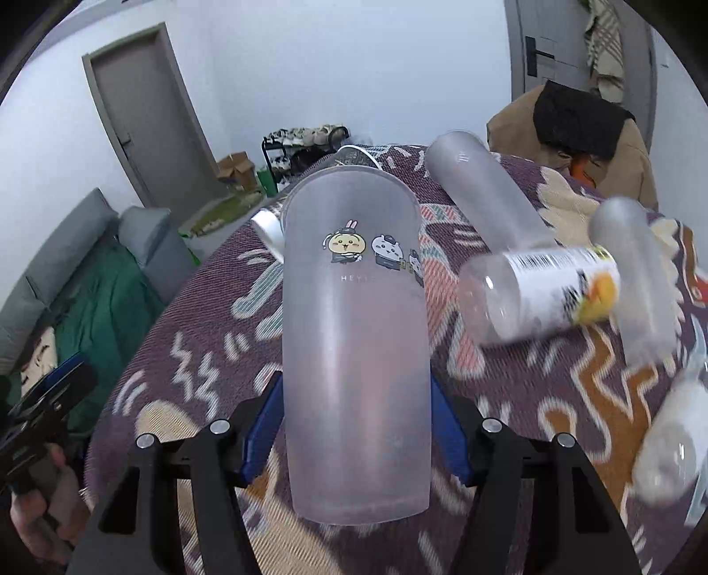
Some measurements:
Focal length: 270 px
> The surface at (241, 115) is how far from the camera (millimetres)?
1718 mm
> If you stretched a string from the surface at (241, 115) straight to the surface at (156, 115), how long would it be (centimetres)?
81 cm
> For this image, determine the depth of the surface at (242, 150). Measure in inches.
80 in
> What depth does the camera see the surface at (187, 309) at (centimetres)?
25 cm
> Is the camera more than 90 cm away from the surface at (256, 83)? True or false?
true
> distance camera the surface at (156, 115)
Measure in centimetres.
143 cm
